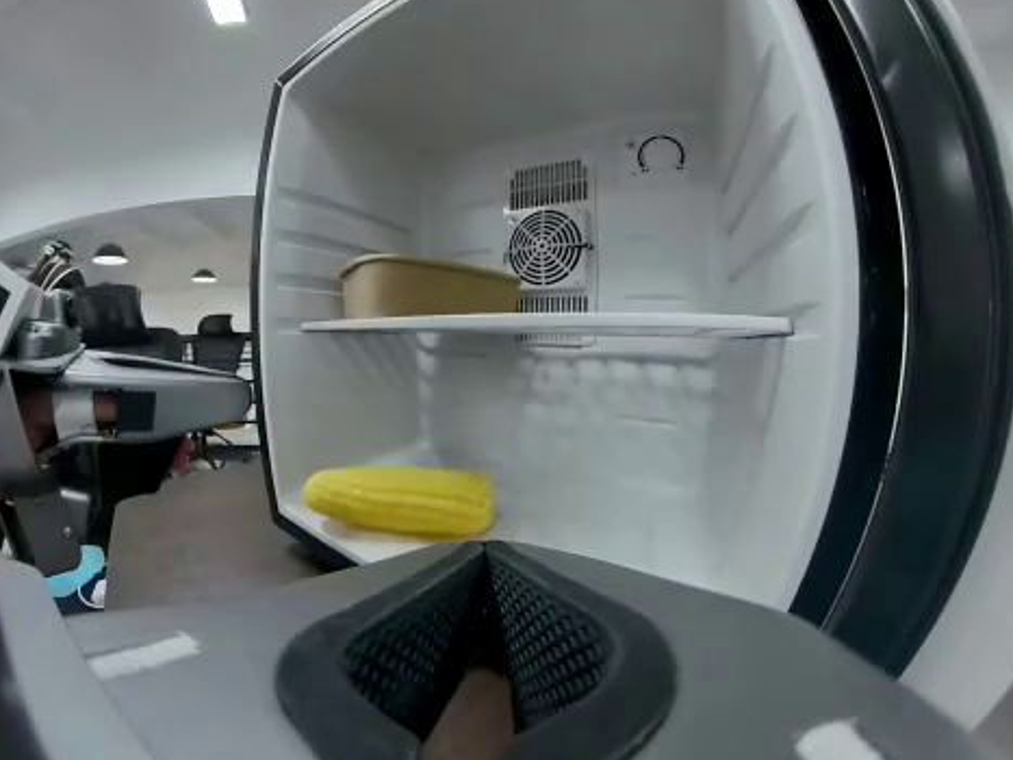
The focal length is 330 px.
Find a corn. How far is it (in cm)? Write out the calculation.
Location: (400, 500)
Edge pixels: (398, 535), (402, 467)
Size in the image = sqrt((402 - 398)^2 + (535 - 467)^2) = 68 px
True size ≈ 5.2 cm
Distance from the camera = focal length * true size / size in the image = 330 * 5.2 / 68 = 25.2 cm
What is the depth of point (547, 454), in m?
0.364
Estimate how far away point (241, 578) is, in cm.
23.6
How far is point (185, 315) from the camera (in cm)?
282.1
